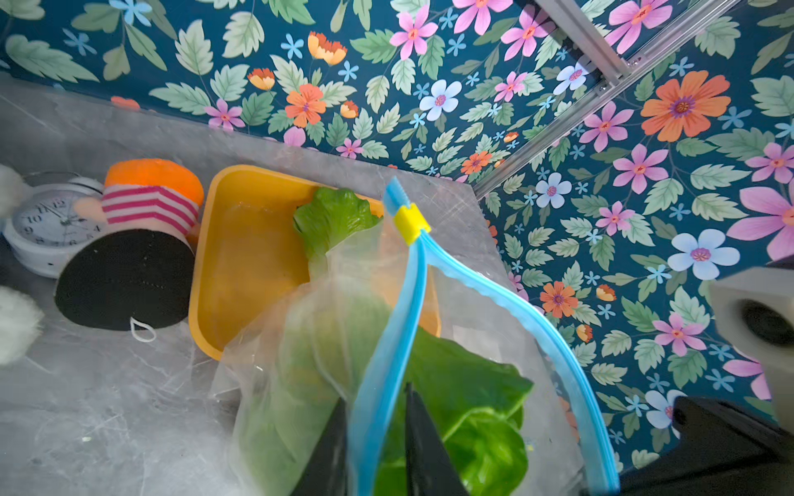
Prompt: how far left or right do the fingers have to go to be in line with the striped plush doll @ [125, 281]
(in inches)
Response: left 9.2

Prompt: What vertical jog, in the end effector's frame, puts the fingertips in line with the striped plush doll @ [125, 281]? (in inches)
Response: down 2.0

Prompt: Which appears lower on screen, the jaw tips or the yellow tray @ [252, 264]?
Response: the jaw tips

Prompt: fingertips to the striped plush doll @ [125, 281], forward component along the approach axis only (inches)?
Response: 5.9

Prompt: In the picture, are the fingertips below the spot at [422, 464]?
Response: no

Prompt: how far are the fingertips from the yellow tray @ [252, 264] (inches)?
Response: 14.3

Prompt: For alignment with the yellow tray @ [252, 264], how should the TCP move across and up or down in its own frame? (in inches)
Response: left 7.5 / down 4.4

